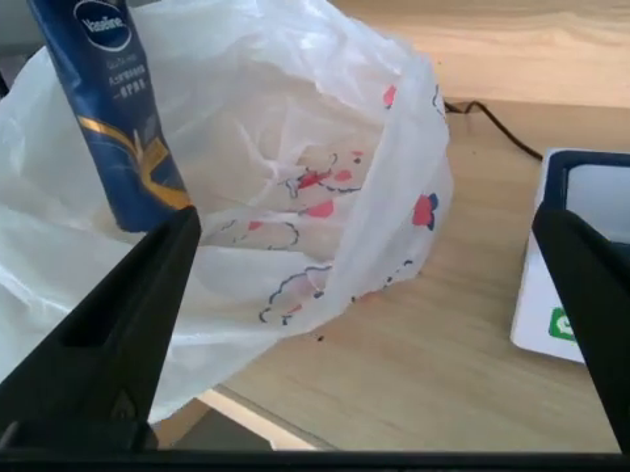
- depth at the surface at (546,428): 174 millimeters
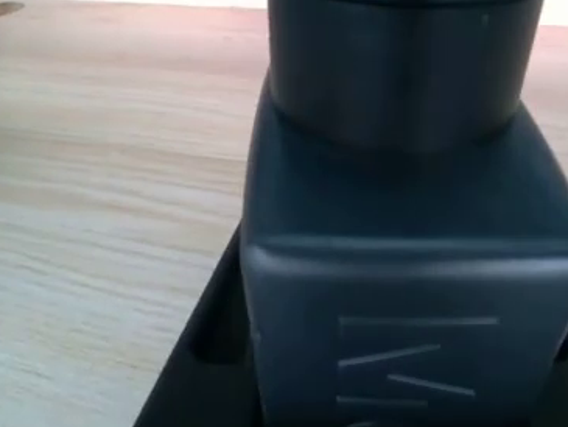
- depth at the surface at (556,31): 326 millimeters
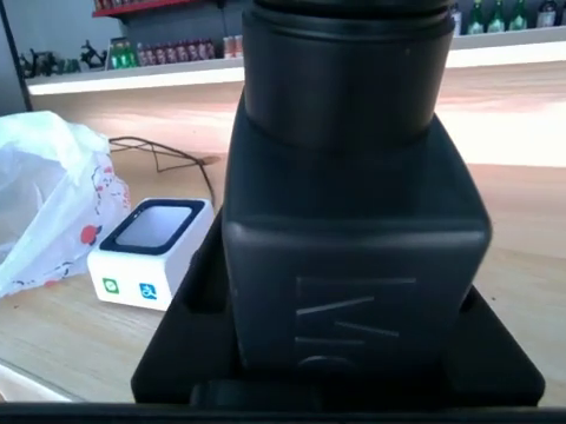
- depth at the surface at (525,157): 457 millimeters
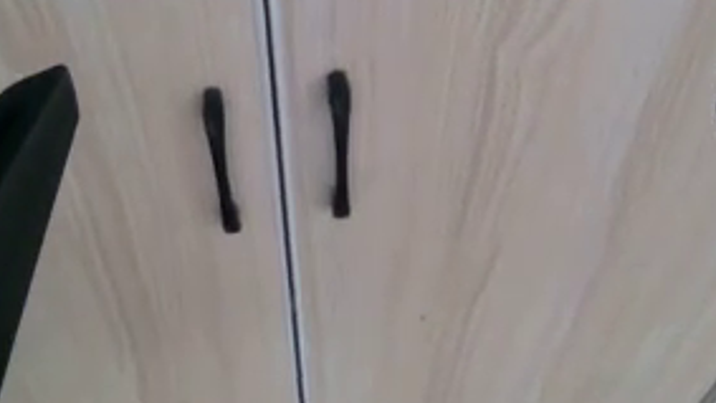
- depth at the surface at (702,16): 478 millimeters
